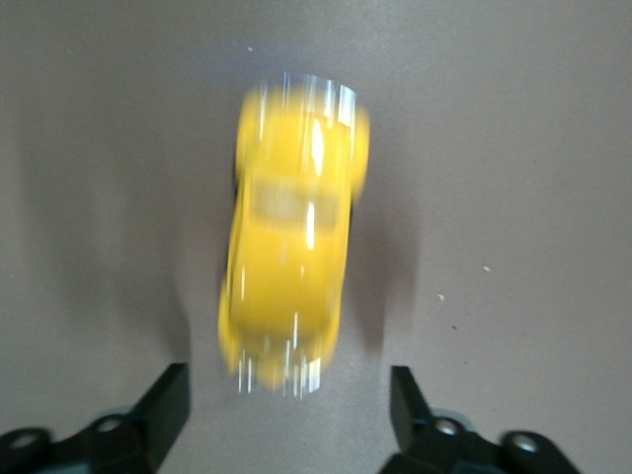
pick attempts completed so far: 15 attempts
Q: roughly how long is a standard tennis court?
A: about 24 metres
Q: What's the distance to the yellow beetle car seen at x=292, y=253 from the camera position, in m? Roughly is fine.
A: 0.12 m
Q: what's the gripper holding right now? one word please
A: nothing
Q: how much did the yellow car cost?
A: can't tell from the photo
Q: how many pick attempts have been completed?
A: 15 attempts have been completed so far.
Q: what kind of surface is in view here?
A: a smooth, plain grey surface
